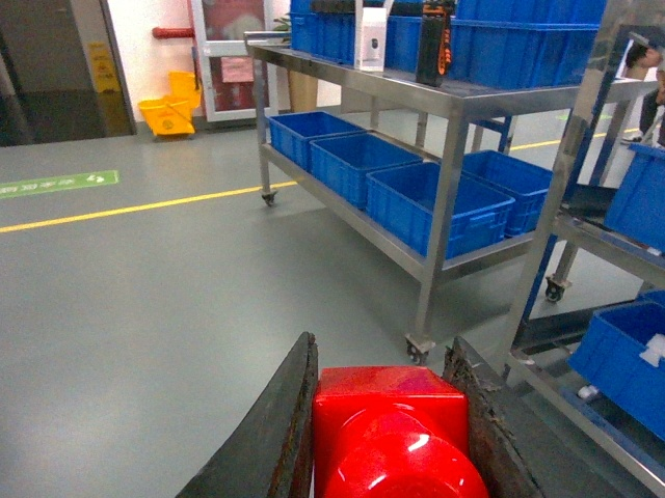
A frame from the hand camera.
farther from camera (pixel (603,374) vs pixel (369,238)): Pixel (369,238)
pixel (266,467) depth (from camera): 6.4 centimeters
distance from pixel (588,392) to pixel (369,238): 81.4 centimeters
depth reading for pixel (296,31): 196.7 centimeters
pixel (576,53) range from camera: 118.5 centimeters
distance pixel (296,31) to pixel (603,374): 186.2 centimeters
